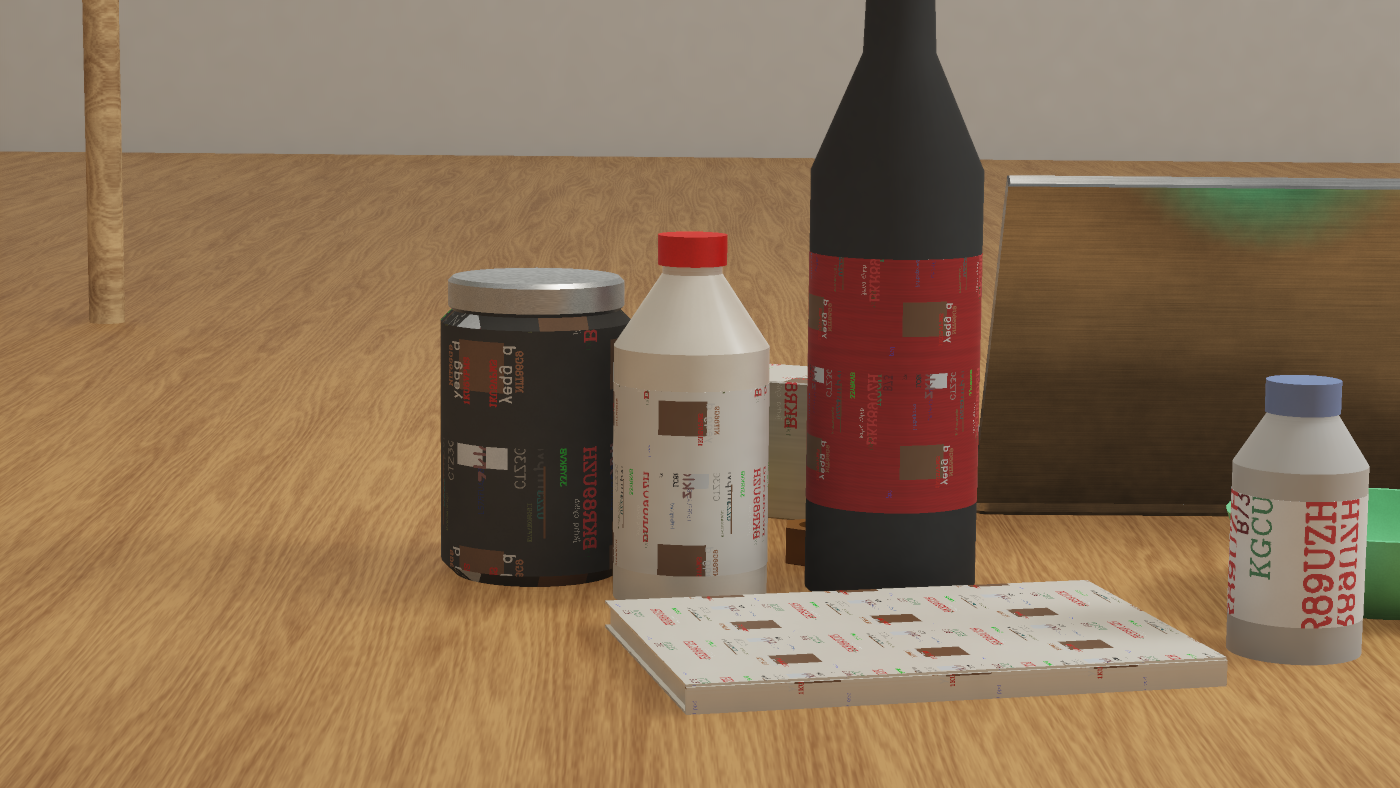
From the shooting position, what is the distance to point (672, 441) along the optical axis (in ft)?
3.878

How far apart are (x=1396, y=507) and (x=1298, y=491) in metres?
0.191

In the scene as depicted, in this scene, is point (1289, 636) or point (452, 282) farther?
point (452, 282)

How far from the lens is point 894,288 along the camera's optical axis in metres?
1.189

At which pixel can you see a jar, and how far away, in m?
(529,425), 1.221 m

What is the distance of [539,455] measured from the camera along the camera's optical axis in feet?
4.012

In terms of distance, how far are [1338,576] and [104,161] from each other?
1320 millimetres

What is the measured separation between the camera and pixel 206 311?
2.289m

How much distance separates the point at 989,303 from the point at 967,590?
4.058ft

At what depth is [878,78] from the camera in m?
1.197

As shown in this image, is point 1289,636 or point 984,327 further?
point 984,327

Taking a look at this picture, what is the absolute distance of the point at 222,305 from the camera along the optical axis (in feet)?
7.657

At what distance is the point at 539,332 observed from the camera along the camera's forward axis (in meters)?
1.215

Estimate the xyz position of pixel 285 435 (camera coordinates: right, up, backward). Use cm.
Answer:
(-24.6, -2.5, -165.3)

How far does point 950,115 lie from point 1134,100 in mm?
3406

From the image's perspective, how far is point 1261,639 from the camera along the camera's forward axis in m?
1.110

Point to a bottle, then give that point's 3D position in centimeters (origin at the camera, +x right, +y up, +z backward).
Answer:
(1298, 530), at (23.6, -5.4, -109.7)

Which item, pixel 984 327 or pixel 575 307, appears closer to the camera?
pixel 575 307

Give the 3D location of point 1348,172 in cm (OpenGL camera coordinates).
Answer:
(100.0, 34.2, -429.2)
